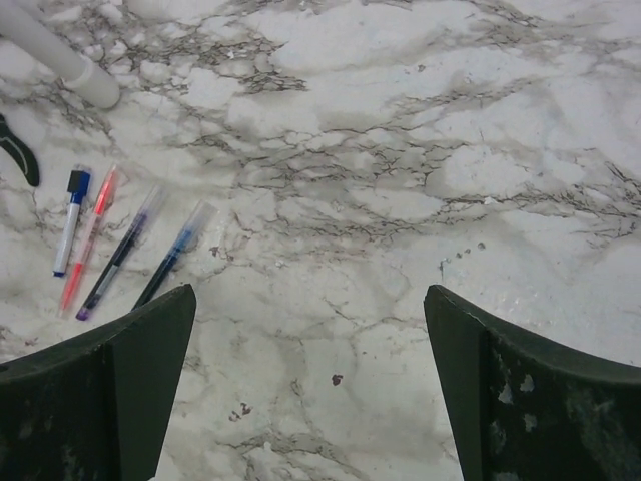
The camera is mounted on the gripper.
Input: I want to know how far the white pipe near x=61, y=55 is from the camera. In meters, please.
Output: 0.329 m
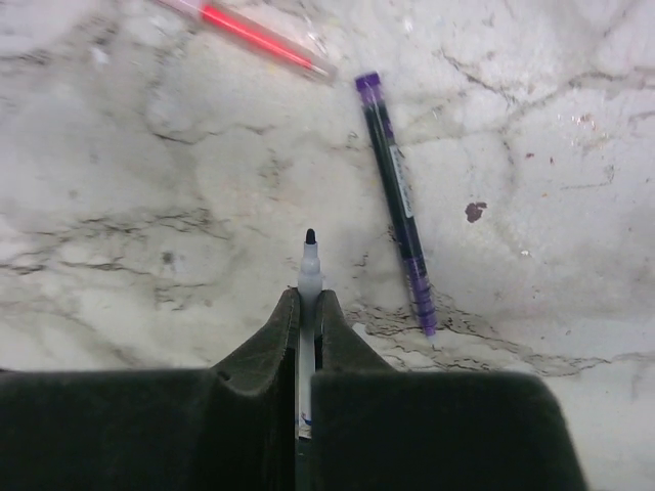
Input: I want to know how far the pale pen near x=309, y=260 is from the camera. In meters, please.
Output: 0.136 m
